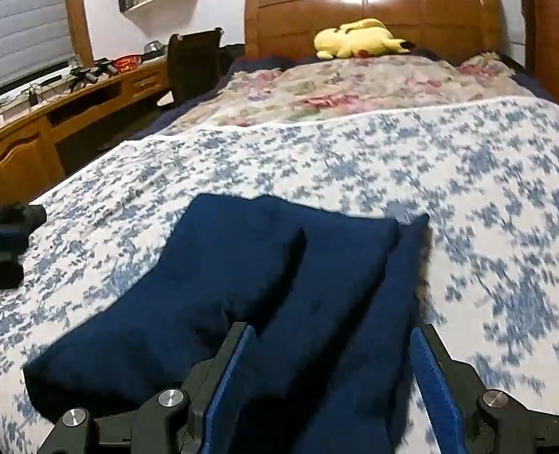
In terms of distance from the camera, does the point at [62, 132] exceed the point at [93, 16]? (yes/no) no
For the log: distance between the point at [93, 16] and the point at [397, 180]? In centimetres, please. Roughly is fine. 254
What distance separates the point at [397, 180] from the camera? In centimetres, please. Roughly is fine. 48
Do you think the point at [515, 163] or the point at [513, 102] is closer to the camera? point at [515, 163]
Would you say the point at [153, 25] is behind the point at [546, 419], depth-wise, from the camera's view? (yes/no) yes
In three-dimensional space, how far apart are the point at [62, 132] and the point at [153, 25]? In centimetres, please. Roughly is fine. 121
